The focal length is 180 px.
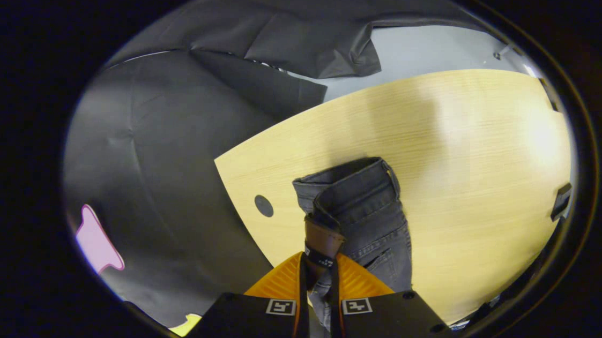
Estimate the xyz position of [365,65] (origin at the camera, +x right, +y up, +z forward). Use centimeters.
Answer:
(32.3, 63.8, 71.6)

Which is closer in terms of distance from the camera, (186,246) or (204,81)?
(186,246)

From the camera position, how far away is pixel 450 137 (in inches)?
5.51

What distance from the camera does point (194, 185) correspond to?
359 mm

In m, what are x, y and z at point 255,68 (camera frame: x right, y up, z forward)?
(-0.178, 0.426, 0.523)

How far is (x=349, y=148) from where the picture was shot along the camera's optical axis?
0.735 ft

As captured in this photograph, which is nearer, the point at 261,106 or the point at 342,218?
the point at 342,218

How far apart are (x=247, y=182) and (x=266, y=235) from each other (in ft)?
0.59

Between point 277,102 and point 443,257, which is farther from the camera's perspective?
point 277,102

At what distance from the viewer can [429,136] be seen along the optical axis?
0.16m

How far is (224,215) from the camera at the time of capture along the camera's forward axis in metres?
0.41

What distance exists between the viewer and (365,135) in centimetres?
20.4

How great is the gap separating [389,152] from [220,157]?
0.38 m

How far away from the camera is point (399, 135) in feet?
0.58

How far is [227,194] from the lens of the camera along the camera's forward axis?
42.6cm

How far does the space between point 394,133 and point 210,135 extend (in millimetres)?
415

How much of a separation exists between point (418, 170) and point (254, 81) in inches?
22.87
